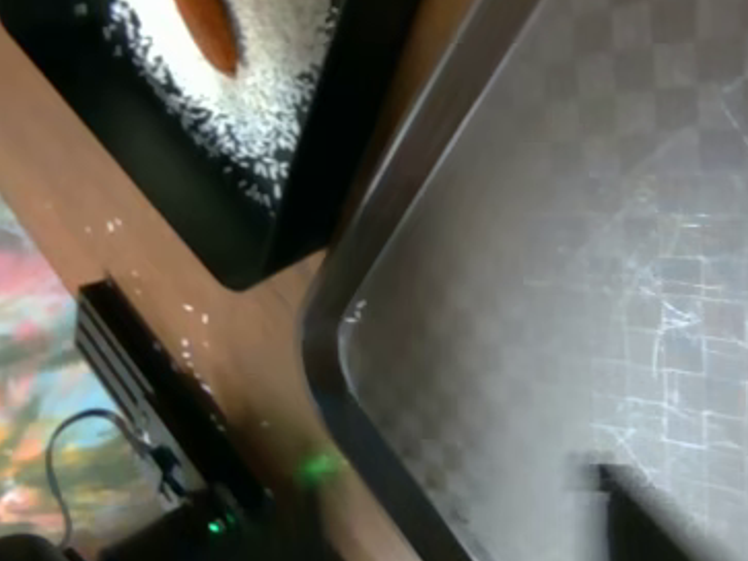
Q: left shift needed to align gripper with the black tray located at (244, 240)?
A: Yes
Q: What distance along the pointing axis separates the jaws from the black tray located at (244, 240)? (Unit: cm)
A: 23.0 cm
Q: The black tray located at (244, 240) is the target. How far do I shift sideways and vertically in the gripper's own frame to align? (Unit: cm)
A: Left: 10.2 cm, down: 4.6 cm
